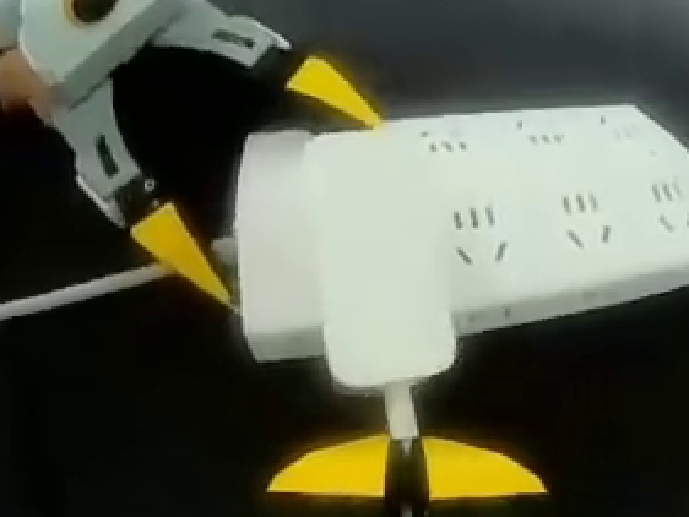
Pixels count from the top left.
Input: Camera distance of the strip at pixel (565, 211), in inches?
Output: Approximately 7.5 inches.
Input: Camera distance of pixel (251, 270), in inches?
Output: Approximately 7.1 inches.
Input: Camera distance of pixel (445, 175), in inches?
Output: Approximately 7.8 inches.
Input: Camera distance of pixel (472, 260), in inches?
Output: Approximately 7.2 inches.
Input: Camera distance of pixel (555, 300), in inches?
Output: Approximately 7.1 inches.
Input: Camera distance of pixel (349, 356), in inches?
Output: Approximately 5.7 inches.
